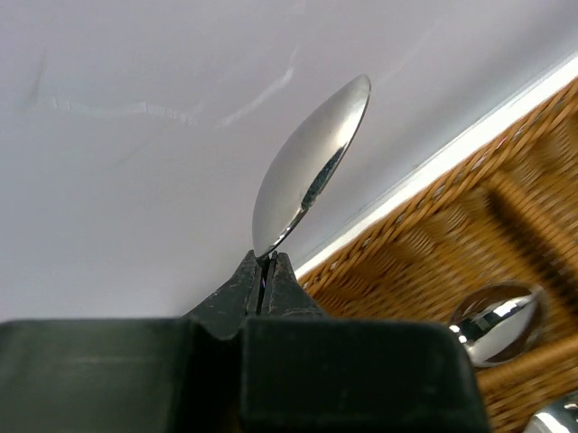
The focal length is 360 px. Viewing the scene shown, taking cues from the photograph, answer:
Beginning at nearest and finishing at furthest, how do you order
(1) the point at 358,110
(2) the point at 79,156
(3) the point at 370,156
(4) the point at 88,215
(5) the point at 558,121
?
(1) the point at 358,110
(5) the point at 558,121
(2) the point at 79,156
(4) the point at 88,215
(3) the point at 370,156

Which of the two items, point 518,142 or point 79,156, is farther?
point 79,156

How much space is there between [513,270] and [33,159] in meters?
0.301

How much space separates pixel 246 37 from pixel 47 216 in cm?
17.8

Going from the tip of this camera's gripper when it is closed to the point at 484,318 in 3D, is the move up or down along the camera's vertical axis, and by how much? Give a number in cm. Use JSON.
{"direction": "down", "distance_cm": 4.0}

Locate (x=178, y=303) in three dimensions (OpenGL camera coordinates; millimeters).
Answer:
(-112, -90, -382)

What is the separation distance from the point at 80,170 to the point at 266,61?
0.442ft

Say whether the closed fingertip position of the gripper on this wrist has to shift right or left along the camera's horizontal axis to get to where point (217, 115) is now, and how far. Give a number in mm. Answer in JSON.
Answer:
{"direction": "left", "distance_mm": 37}

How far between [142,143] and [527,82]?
29.8 centimetres

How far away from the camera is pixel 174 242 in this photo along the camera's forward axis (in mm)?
305

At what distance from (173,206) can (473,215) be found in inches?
8.46

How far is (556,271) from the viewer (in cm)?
19.3

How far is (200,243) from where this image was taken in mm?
318

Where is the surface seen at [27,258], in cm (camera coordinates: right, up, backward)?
(-19.1, -2.9, -26.3)

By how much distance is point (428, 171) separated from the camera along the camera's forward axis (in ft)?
1.023

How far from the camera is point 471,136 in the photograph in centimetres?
29.3

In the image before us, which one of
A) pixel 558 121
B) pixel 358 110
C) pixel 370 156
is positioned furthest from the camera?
pixel 370 156

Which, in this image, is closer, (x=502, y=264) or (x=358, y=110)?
(x=358, y=110)

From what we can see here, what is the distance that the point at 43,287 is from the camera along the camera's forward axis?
0.958 ft

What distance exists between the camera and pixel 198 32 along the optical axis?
0.612ft

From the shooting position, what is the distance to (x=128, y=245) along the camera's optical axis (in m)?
0.289

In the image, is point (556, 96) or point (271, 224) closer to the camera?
point (271, 224)

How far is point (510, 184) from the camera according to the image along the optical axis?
18.8 cm

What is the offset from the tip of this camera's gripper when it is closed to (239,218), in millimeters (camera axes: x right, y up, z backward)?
(-32, 18, -161)

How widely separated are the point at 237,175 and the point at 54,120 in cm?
12.3

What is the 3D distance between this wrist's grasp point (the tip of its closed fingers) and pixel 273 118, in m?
0.128

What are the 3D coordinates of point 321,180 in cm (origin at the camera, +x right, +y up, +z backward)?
(1.1, 1.1, -10.2)
